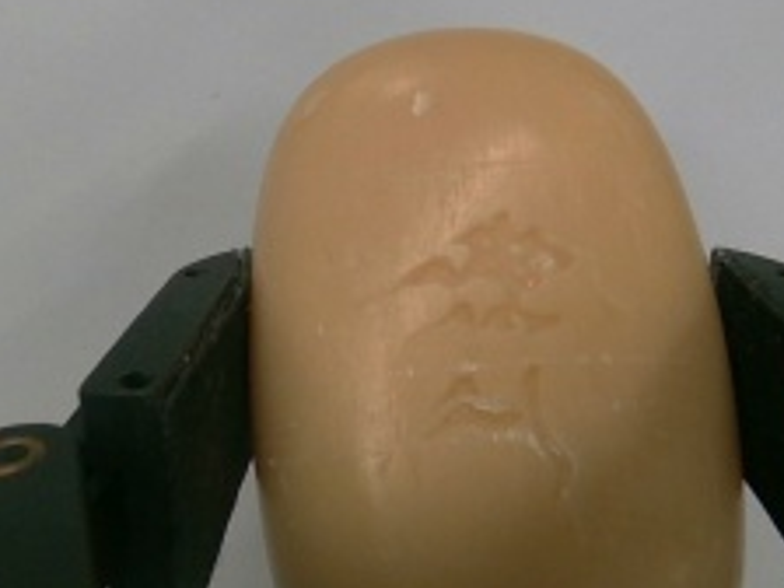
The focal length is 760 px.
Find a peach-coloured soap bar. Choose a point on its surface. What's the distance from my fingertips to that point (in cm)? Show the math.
Where the fingertips would meet: at (467, 309), depth ≈ 11.4 cm
Peach-coloured soap bar: at (498, 432), depth ≈ 7.6 cm
Ahead = object depth - fingertip depth = 7.6 - 11.4 = -3.8 cm
Right of the fingertips ≈ 0.0 cm
Down from the fingertips ≈ 1.0 cm
Straight-line distance = √(ahead² + right² + down²) = √((-3.8)² + 0.0² + 1.0²) = 3.9 cm
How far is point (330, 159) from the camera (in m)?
0.088
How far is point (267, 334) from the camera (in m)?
0.085
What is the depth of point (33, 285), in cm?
15.5
